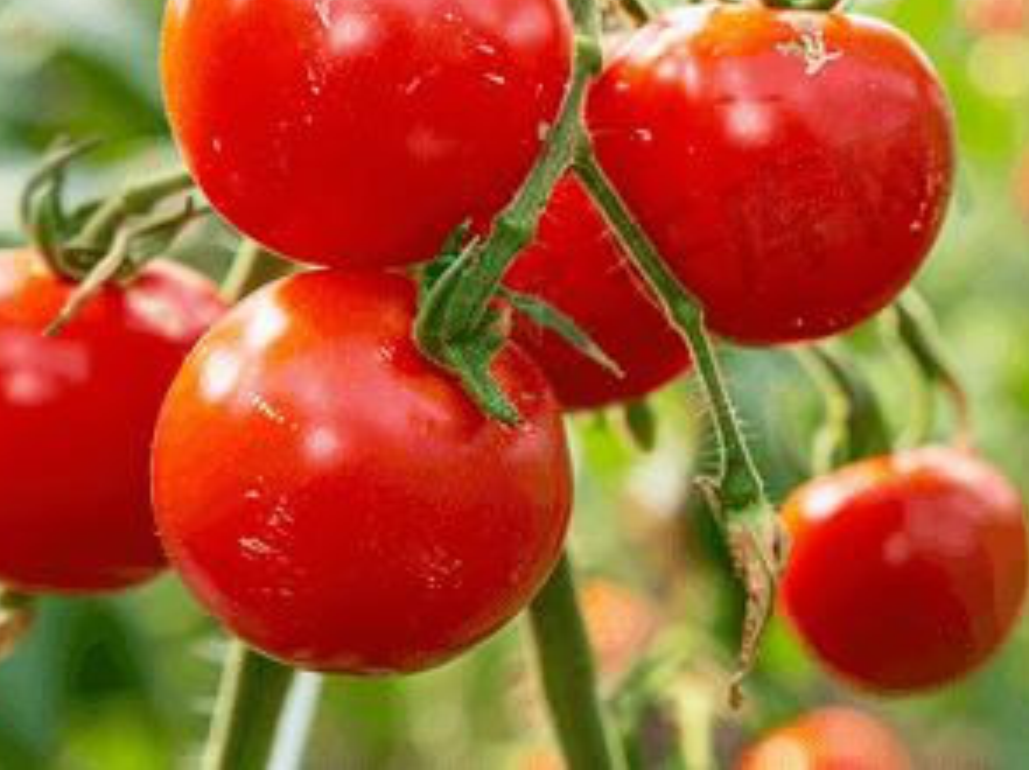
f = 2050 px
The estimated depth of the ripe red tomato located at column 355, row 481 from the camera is 11 in.
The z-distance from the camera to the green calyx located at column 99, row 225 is 14 in.
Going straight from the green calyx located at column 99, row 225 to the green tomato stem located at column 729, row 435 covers 5 in.
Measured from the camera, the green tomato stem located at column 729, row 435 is 11 in away.
